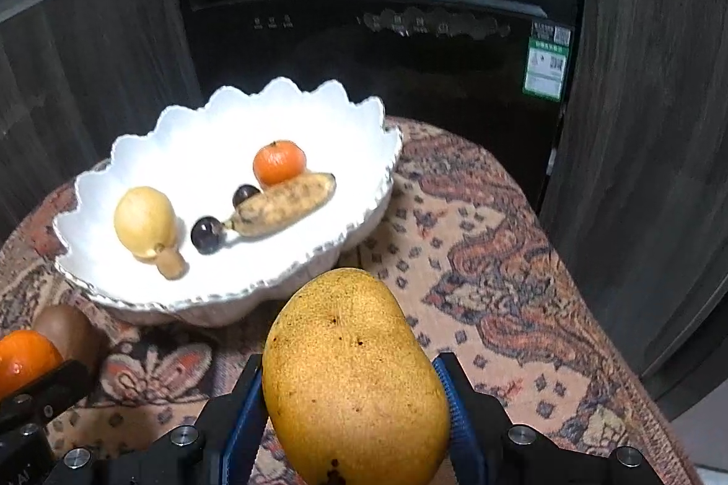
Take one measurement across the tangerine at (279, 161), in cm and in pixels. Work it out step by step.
Actual span ~ 4.6 cm
Edges: (253, 172), (303, 151)
Span in pixels = sqrt((303 - 253)**2 + (172 - 151)**2) = 54 px
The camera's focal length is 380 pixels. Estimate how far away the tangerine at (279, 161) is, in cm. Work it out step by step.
Distance from the camera = focal length * actual span / span in pixels = 380 * 4.6 / 54 = 32.4 cm
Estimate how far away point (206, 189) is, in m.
0.34
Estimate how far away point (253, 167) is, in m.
0.32
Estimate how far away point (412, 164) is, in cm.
35.3
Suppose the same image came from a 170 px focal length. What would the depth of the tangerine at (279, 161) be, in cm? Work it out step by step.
Distance from the camera = focal length * actual span / span in pixels = 170 * 4.6 / 54 = 14.5 cm
